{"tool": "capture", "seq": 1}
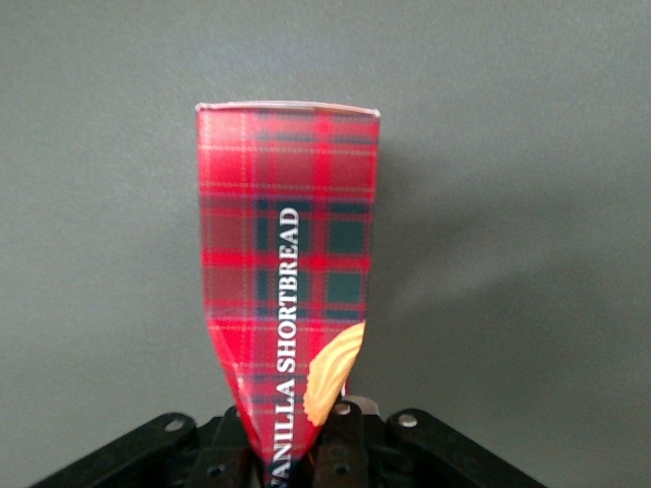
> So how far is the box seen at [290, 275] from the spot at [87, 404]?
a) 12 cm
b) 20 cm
b
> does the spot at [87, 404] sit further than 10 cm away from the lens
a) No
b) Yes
b
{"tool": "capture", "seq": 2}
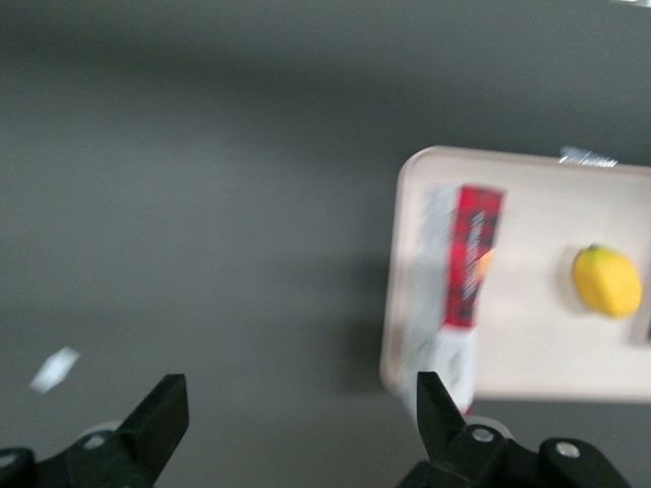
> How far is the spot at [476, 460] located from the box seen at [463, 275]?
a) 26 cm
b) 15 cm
a
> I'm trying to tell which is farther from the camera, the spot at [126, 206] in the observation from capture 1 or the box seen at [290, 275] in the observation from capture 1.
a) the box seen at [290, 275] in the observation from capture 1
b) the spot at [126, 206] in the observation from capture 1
b
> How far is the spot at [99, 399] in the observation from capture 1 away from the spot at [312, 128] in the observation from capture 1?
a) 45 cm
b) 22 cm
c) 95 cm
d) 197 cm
b
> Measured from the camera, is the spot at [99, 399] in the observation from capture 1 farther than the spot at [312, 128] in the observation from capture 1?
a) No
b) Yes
b
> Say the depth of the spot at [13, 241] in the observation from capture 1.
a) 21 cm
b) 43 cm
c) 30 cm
a
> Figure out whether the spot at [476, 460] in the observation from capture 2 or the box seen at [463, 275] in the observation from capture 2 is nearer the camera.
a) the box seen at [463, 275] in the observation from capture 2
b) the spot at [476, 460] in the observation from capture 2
b
